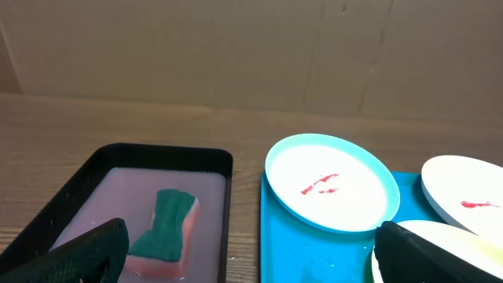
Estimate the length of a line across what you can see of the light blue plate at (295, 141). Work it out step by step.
True size ≈ 17.9 cm
Edges: (267, 155), (395, 213)
Size in pixels = √((395 − 267)² + (213 − 155)²) = 141 px
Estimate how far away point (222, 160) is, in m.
0.373
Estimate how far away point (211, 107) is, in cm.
59.5
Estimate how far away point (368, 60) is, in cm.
57.3
